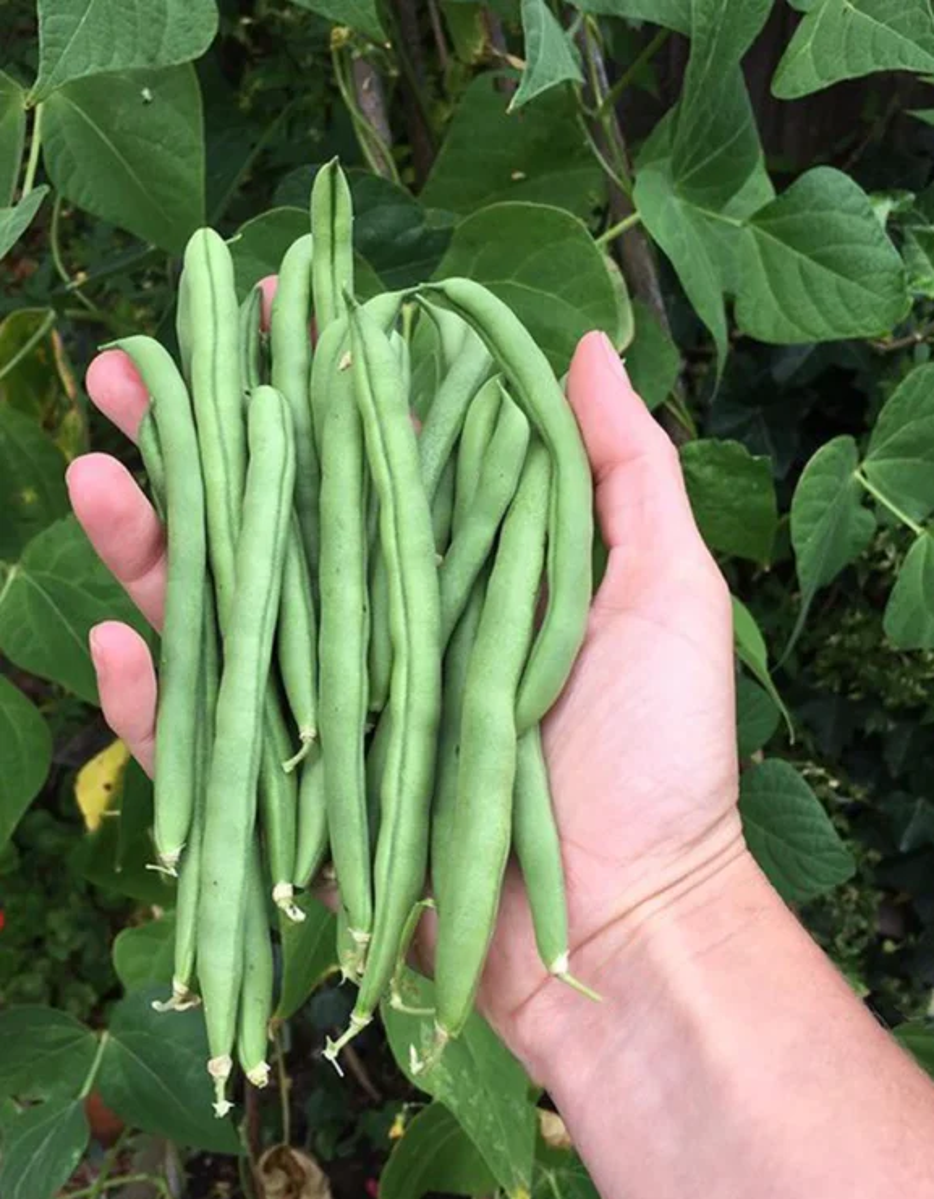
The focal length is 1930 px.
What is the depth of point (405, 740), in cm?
38.0
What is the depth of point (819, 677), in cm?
68.6
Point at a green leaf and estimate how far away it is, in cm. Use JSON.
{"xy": [471, 1084], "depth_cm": 43.6}
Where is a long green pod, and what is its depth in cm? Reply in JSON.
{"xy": [410, 659], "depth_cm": 38.3}
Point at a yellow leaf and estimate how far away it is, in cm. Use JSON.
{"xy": [101, 783], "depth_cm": 59.8}
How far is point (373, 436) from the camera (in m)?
0.394
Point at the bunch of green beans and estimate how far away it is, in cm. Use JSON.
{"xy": [358, 628], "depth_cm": 38.7}
